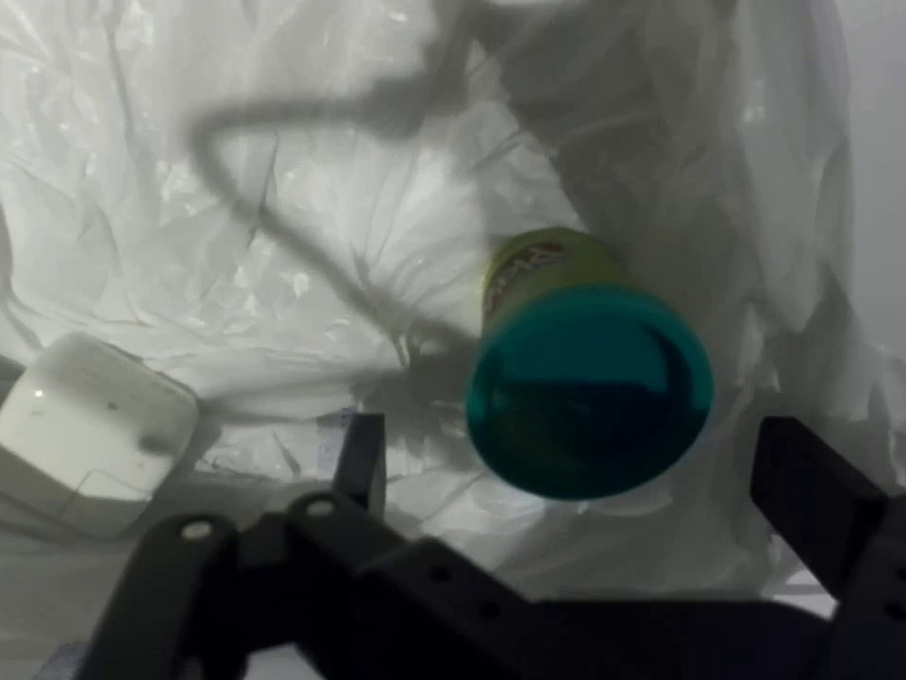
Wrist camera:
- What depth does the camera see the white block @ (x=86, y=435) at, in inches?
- That's 7.3in.
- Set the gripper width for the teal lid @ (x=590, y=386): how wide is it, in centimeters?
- I'd estimate 5.0cm.
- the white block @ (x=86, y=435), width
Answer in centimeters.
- My estimate is 4.7cm.
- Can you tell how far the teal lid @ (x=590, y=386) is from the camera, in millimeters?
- It's about 148mm away.
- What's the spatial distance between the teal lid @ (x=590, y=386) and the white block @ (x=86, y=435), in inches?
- They're about 5.2in apart.
